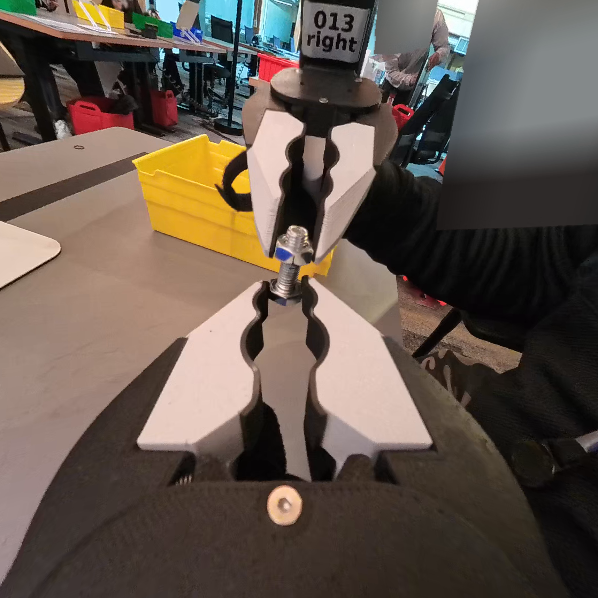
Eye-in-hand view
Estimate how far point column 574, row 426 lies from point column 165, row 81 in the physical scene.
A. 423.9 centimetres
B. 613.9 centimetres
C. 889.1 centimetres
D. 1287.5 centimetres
A.
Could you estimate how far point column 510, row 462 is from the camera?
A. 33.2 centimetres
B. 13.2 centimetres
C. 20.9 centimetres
C.
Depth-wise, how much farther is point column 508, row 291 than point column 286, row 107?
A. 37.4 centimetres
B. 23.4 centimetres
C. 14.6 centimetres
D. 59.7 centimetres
C.
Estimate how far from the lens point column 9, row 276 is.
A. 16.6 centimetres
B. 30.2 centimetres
B.
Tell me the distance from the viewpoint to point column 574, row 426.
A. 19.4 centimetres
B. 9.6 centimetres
A.
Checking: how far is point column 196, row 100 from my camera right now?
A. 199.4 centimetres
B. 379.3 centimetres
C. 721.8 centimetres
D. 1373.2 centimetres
B.
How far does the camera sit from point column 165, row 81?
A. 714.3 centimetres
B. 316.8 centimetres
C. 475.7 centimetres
B.
